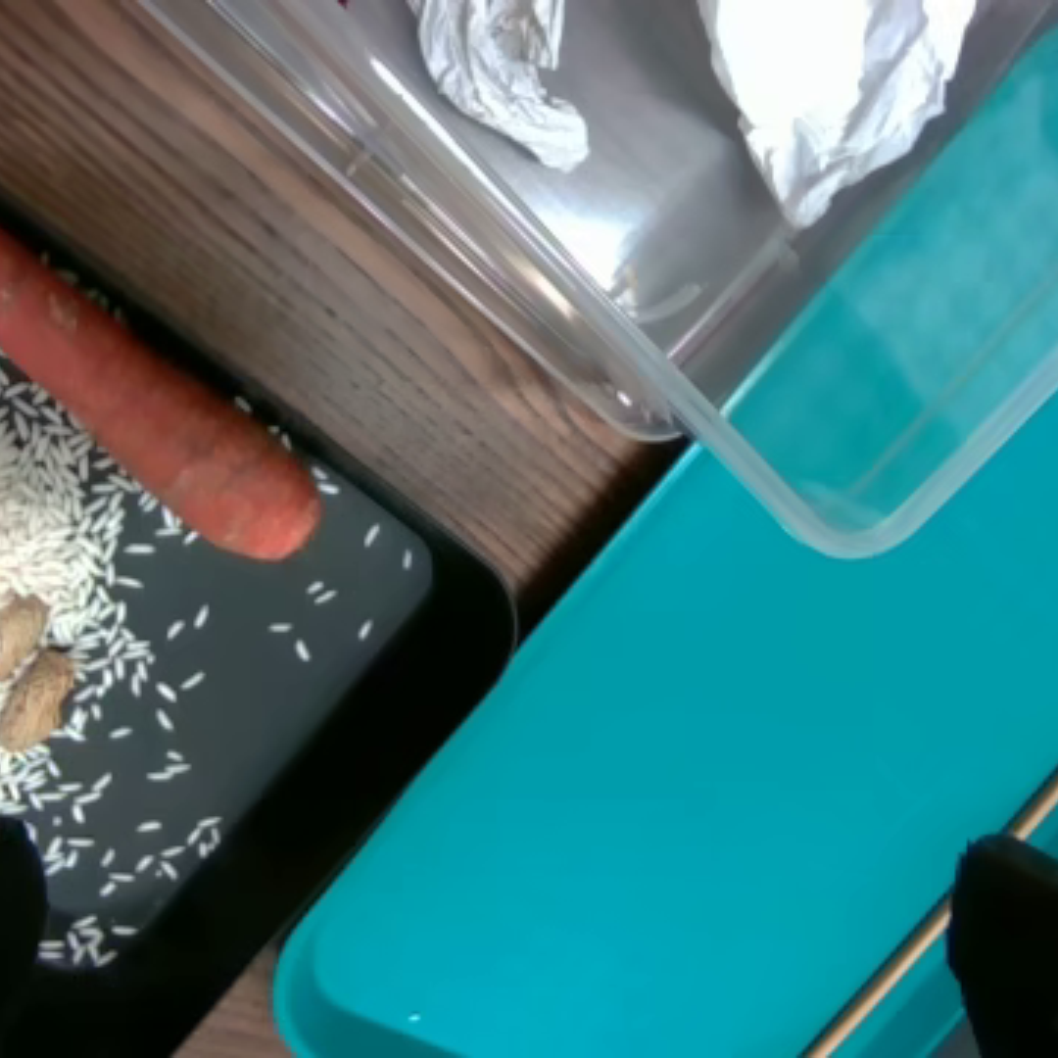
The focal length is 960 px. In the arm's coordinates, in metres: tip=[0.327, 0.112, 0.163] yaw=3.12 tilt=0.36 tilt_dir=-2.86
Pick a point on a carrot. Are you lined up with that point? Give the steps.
Carrot: at (166, 424)
Going straight down, the gripper lands at: (288, 477)
Offset right in the picture ≈ -0.025 m
Offset up in the picture ≈ 0.013 m
Picture right, in the arm's axes = (cos(yaw), sin(yaw)) = (cos(3.12), sin(3.12)) = (-1.000, 0.022)
Picture up, in the arm's axes = (-sin(yaw), cos(yaw)) = (-0.022, -1.000)
Move = offset right × picture right + offset up × picture up = -0.025 × (-1.000, 0.022) + 0.013 × (-0.022, -1.000) = (0.025, -0.014) m
New position = tip + move = (0.327, 0.112) + (0.025, -0.014) = (0.352, 0.098) m
Distance to move = √(0.025² + (-0.014)²) = 0.029 m
Lined up (within 0.02 m)? 0.029 ≥ 0.02, so no
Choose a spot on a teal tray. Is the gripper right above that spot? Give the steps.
Teal tray: at (645, 877)
Going straight down, the gripper lands at: (288, 477)
Offset right in the picture ≈ 0.118 m
Offset up in the picture ≈ -0.168 m
Picture right, in the arm's axes = (cos(yaw), sin(yaw)) = (cos(3.12), sin(3.12)) = (-1.000, 0.022)
Picture up, in the arm's axes = (-sin(yaw), cos(yaw)) = (-0.022, -1.000)
Move = offset right × picture right + offset up × picture up = 0.118 × (-1.000, 0.022) + (-0.168) × (-0.022, -1.000) = (-0.114, 0.171) m
New position = tip + move = (0.327, 0.112) + (-0.114, 0.171) = (0.213, 0.283) m
Distance to move = √((-0.114)² + 0.171²) = 0.206 m
Lined up (within 0.02 m)? 0.206 ≥ 0.02, so no
